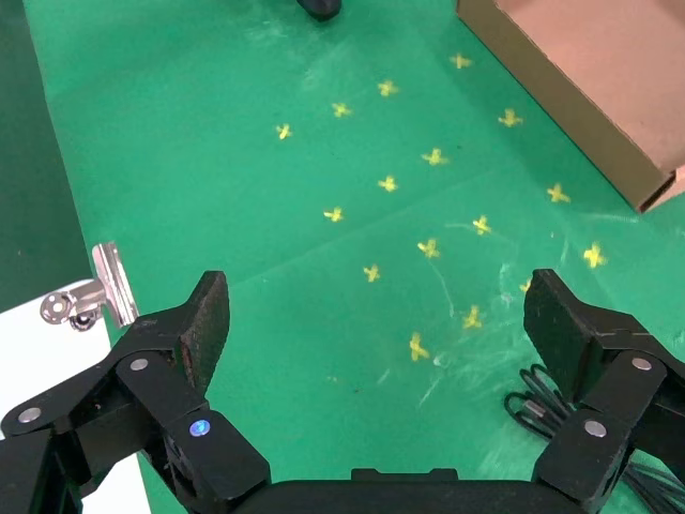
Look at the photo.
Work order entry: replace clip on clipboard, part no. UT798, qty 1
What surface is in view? It is a smooth green surface with scuffs and small yellow cross marks.
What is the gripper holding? Nothing
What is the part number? UT798
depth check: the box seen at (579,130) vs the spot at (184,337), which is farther box seen at (579,130)
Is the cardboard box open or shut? Open
